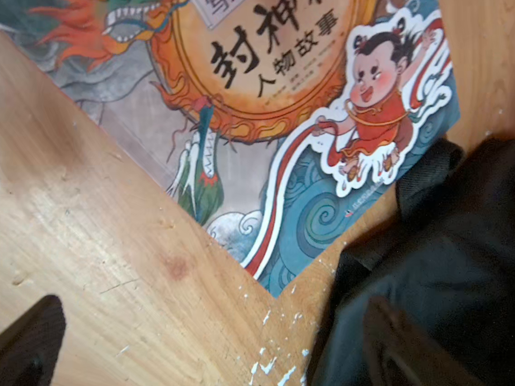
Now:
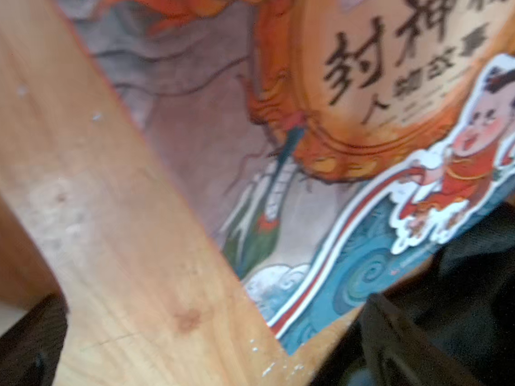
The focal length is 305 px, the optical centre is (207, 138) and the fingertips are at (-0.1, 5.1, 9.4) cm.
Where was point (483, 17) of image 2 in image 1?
[325, 6]
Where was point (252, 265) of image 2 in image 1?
[209, 213]
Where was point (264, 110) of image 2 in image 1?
[177, 99]
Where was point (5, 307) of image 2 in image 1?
[43, 257]
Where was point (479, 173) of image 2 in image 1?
[393, 118]
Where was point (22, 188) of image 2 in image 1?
[40, 174]
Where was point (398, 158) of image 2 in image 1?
[304, 117]
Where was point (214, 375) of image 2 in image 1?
[215, 320]
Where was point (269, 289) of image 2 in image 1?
[232, 234]
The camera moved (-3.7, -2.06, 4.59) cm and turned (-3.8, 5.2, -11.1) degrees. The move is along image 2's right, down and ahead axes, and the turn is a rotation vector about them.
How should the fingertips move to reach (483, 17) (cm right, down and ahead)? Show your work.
In image 1: (325, 6)
Lens distortion: small
Without the rotation = (325, 6) rotated by (3.8, -5.2, 11.1) degrees = (322, 9)
Parallax in x = 322 - 483 = -161 px
Pixels from centre = 322 - 207 = 115 px
Depth = (focal length * move right - pixels from centre * move ahead) / parallax = (305 * (-3.7) - 115 * 4.59) / (-161) = (-1128.5 - 527.85) / (-161) = -1656.35 / (-161) = 10.3 cm
Right of the camera: about 9.3 cm
Down from the camera: about -3.8 cm
Offset = (right, down, depth) - fingertips = (9.3, -3.8, 10.3) - (-0.1, 5.1, 9.4) = (9.4, -8.9, 0.9) cm
If I closed now, would that point be between the fingertips? no
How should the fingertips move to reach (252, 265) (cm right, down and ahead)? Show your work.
In image 1: (209, 213)
Lens distortion: small
Without the rotation = (209, 213) rotated by (3.8, -5.2, 11.1) degrees = (169, 189)
Parallax in x = 169 - 252 = -83 px
Pixels from centre = 169 - 207 = -38 px
Depth = (focal length * move right - pixels from centre * move ahead) / parallax = (305 * (-3.7) - (-38) * 4.59) / (-83) = (-1128.5 - (-174.42)) / (-83) = -954.08 / (-83) = 11.5 cm
Right of the camera: about 1.7 cm
Down from the camera: about 4.5 cm
Offset = (right, down, depth) - fingertips = (1.7, 4.5, 11.5) - (-0.1, 5.1, 9.4) = (1.8, -0.6, 2.1) cm
If I closed now, would that point be between the fingertips? no
